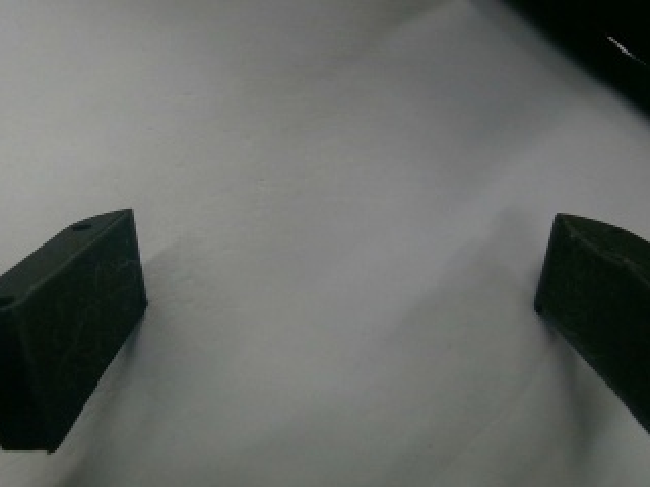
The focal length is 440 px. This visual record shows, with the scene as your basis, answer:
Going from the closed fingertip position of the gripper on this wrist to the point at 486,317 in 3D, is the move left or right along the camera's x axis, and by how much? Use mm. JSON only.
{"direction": "right", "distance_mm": 30}

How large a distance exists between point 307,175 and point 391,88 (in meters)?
0.038

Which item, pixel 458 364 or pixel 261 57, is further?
pixel 261 57

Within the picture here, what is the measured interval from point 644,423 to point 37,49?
0.552 feet

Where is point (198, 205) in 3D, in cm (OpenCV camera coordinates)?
(-3.2, -0.9, 10.9)

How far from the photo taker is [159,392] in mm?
90

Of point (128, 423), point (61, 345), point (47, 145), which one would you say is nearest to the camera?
point (61, 345)

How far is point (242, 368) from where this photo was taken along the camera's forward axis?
93mm

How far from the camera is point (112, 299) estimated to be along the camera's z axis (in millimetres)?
78

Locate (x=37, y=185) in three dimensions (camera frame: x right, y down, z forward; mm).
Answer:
(-73, -15, 109)

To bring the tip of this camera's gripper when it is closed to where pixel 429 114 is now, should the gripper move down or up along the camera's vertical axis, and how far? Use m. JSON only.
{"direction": "up", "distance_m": 0.038}

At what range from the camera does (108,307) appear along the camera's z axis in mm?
77

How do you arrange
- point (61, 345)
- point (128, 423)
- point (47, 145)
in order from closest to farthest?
point (61, 345), point (128, 423), point (47, 145)

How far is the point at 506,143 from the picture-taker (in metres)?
0.122

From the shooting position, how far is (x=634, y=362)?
6.8 centimetres

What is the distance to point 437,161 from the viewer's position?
11.8 cm

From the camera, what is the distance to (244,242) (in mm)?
105

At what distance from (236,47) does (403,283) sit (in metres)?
0.086

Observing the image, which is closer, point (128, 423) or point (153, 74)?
point (128, 423)

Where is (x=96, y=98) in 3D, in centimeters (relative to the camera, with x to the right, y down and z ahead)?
(-6.4, -4.1, 12.1)

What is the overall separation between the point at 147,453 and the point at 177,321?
0.027 metres

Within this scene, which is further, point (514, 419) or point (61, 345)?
point (514, 419)

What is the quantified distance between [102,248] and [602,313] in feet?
0.283

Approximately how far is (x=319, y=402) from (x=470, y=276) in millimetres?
45

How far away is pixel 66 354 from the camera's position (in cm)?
6.5

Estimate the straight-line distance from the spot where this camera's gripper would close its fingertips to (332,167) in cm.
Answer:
2.3

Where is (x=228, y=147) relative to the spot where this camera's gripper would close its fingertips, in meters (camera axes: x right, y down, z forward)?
(-0.032, -0.028, 0.004)
